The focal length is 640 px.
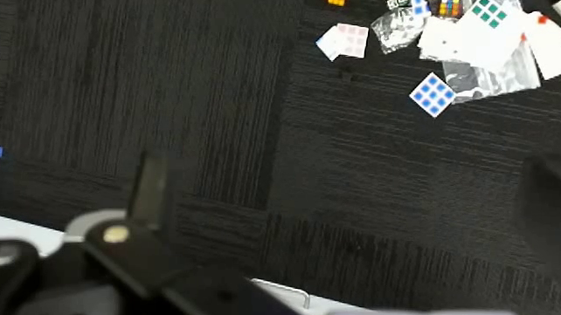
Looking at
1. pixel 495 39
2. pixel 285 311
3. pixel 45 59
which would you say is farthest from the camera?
pixel 45 59

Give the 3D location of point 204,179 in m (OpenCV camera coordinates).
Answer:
(-0.159, 0.044, 1.319)

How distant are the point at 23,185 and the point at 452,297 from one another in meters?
0.924

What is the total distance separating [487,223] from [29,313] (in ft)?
4.008

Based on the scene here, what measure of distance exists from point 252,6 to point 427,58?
349mm

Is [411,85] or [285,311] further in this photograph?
[411,85]

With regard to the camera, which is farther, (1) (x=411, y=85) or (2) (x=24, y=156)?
(2) (x=24, y=156)

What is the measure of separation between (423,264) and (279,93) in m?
0.429

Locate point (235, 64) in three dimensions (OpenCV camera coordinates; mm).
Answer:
(-91, -189, 1276)

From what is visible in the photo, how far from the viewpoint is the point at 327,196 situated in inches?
50.52

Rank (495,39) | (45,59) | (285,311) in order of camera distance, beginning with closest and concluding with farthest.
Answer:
(285,311) < (495,39) < (45,59)

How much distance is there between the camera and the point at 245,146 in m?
1.296

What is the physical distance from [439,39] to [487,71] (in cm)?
10.3

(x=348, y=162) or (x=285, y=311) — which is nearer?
(x=285, y=311)

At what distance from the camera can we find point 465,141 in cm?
123.0

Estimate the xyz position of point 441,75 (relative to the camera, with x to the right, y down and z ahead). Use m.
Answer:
(0.298, -0.155, 1.216)

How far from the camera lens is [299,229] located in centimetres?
130.0

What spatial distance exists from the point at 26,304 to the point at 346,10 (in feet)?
3.869

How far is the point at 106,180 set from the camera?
4.452 ft

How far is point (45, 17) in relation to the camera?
4.362 ft

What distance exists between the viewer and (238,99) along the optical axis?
1285 millimetres

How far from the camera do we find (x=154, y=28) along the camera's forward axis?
1.294 m

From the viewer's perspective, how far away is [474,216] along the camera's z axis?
49.04 inches
